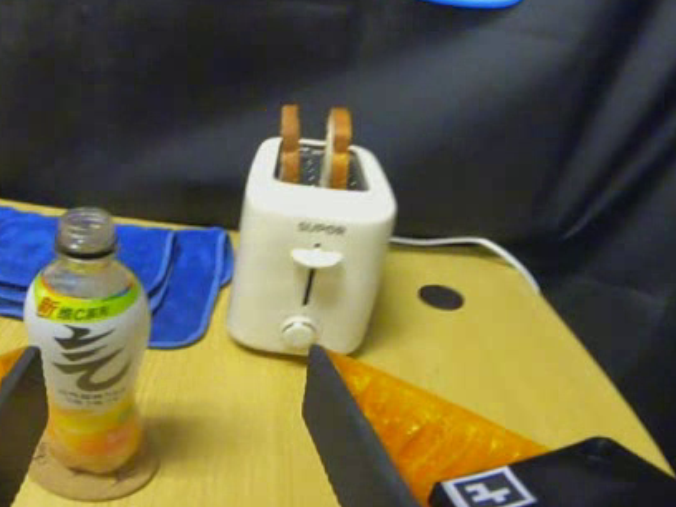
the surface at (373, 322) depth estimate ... 0.55 m
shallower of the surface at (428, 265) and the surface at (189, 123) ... the surface at (189, 123)
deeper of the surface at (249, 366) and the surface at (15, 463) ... the surface at (249, 366)
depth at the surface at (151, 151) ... 0.60 m
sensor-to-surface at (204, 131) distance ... 0.59 m
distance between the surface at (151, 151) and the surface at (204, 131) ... 0.07 m
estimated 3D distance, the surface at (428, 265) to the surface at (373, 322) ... 0.17 m
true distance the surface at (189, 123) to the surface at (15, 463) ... 0.54 m
